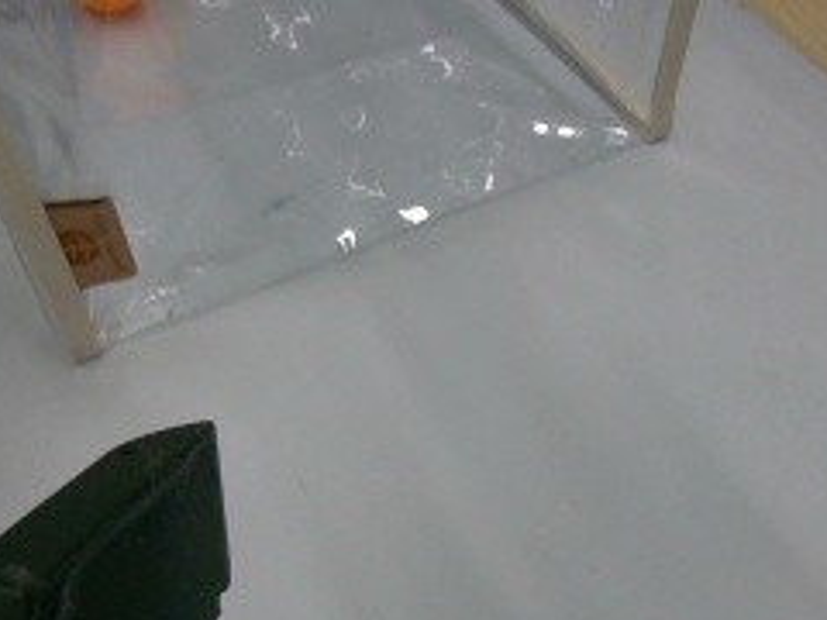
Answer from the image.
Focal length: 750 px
Q1. how wide would u say the small brown tag is
A1. The small brown tag: about 0.018m.

Q2. Roughly how far is the small brown tag @ (87, 242) from the bag @ (325, 139) in the actual scene?
A2. Estimated: 0.122m.

Q3. How do the bag and the small brown tag compare, which is closer to the camera?
A3. The small brown tag sits closer.

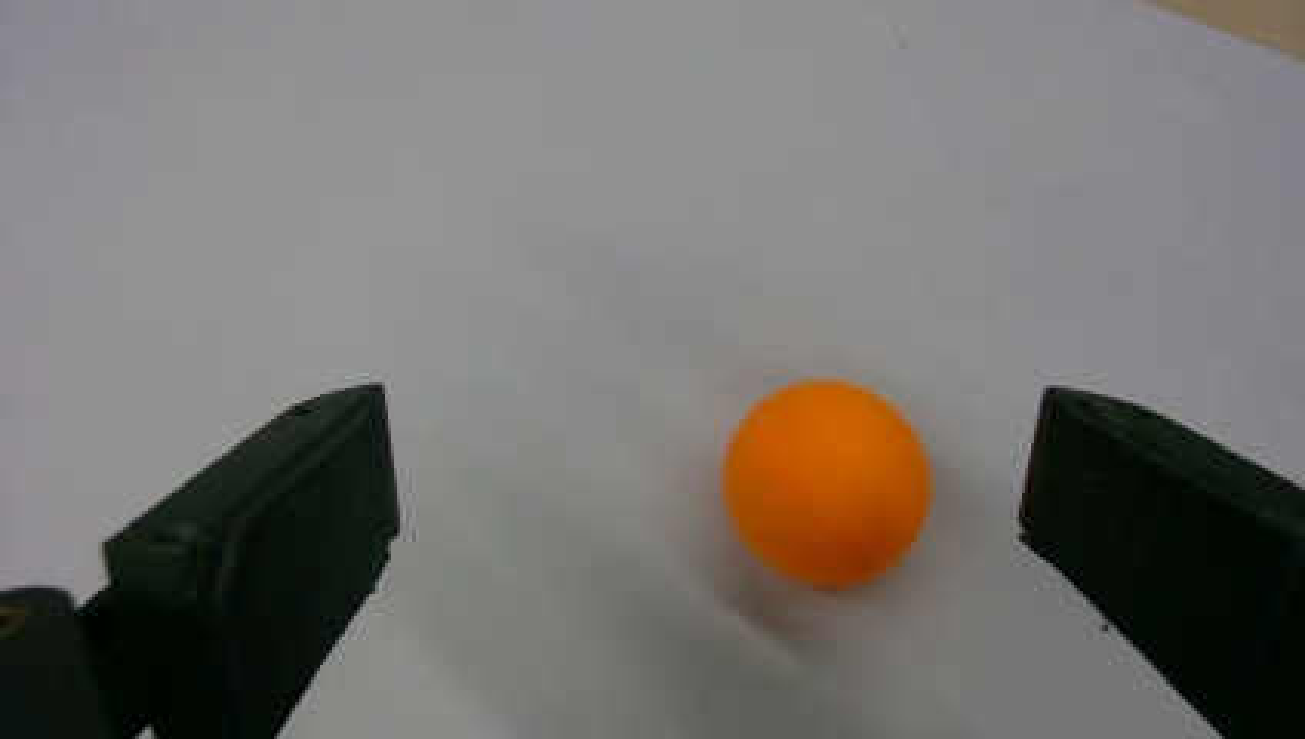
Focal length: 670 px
Q4. how wide would u say the ball is
A4. The ball: about 0.040m.

